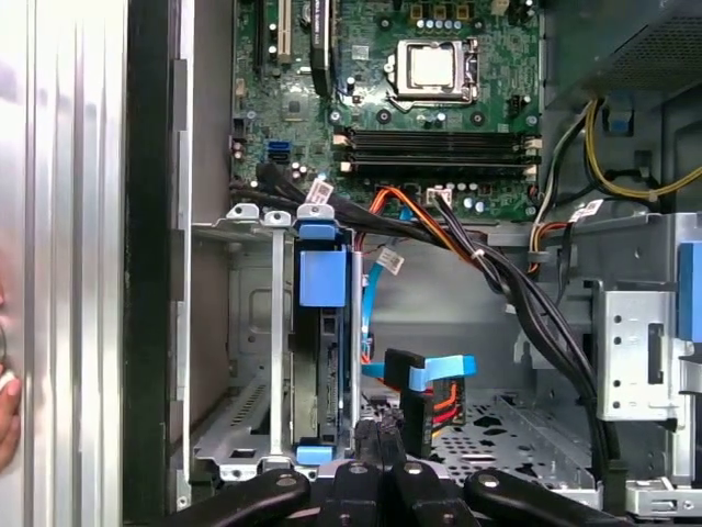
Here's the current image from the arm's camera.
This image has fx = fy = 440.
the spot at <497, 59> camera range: 34.6 cm
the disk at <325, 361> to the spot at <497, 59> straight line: 28.4 cm
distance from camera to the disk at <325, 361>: 21.1 cm
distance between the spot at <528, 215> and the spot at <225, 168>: 24.0 cm
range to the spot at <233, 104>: 34.2 cm
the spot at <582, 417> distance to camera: 28.3 cm
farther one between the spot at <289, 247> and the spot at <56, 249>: The spot at <56, 249>
